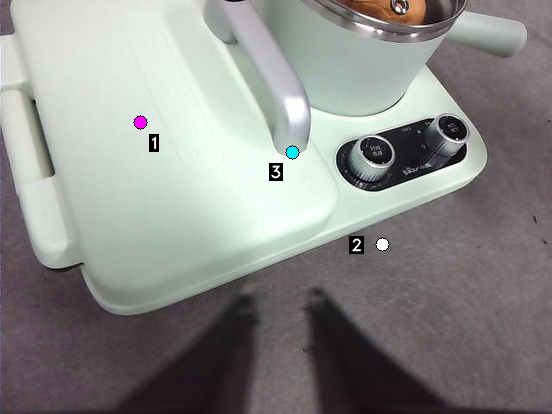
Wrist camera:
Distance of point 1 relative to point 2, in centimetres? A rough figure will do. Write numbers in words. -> Twenty-three centimetres
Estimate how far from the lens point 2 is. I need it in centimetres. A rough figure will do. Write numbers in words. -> Thirty-six centimetres
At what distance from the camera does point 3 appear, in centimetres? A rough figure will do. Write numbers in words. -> Twenty-seven centimetres
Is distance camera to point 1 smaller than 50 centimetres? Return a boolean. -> True
